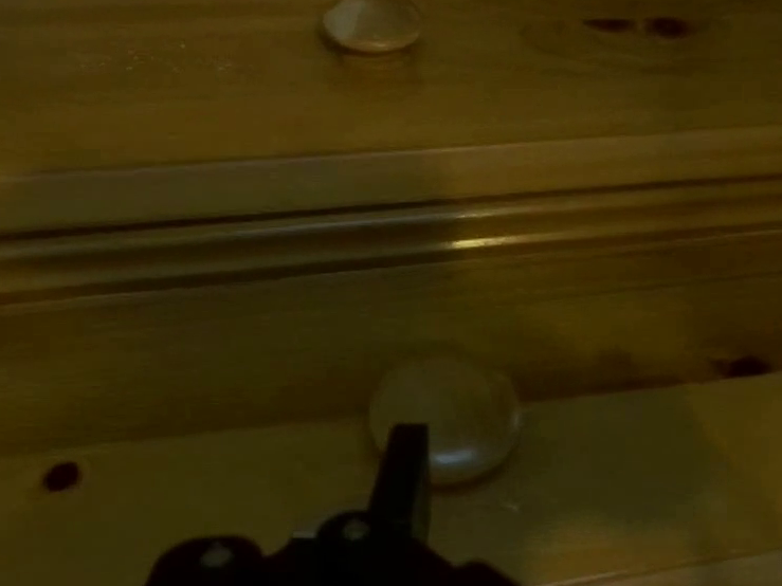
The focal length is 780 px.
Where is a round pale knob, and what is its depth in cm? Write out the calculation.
Position in the image: (450, 413)
Endpoints: (383, 377), (510, 455)
Apparent size = √((510 - 383)² + (455 - 377)²) = 149 px
Physical size ≈ 4.6 cm
Distance from the camera = focal length × physical size / apparent size = 780 × 4.6 / 149 = 24.1 cm
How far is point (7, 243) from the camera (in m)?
0.271
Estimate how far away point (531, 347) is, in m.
0.267
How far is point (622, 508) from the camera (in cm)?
22.8
